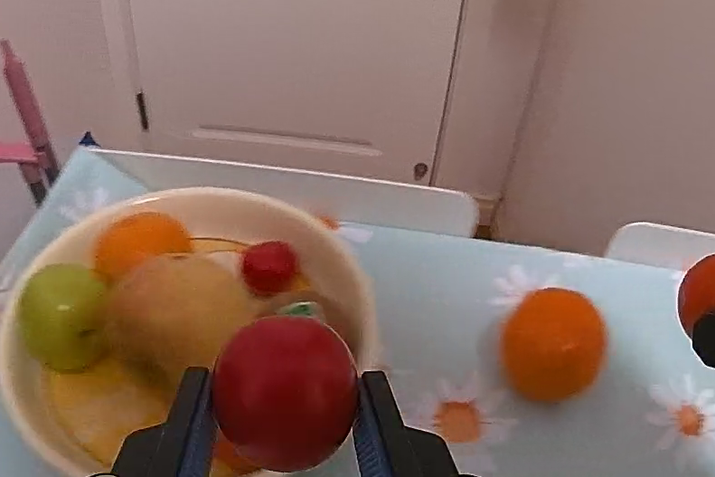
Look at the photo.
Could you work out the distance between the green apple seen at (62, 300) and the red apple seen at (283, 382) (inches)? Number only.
7.4
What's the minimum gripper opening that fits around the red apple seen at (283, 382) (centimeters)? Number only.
3.0
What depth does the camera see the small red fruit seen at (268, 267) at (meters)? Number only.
0.310
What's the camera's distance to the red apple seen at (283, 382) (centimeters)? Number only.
10.5
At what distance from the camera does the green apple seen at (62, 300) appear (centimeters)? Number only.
25.8
